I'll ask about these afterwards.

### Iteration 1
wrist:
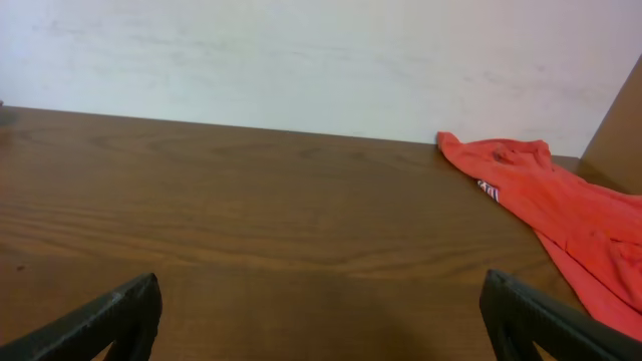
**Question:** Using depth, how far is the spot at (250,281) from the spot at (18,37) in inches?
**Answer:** I get 23.0 inches.


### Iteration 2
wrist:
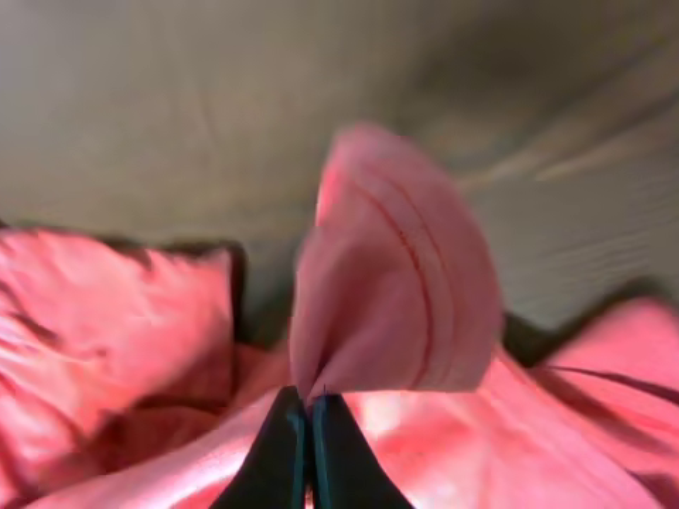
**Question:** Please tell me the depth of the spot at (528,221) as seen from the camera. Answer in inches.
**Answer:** Its depth is about 9.5 inches.

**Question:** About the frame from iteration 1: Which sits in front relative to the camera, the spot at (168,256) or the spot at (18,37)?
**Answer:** The spot at (168,256) is in front.

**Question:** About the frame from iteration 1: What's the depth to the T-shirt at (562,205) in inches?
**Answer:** Its depth is about 17.9 inches.

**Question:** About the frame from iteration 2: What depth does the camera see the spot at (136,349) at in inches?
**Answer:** Maybe 11.8 inches.

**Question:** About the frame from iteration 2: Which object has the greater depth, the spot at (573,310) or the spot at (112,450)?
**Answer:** The spot at (112,450) is the more distant one.

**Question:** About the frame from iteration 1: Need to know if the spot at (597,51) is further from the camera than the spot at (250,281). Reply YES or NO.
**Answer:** YES.

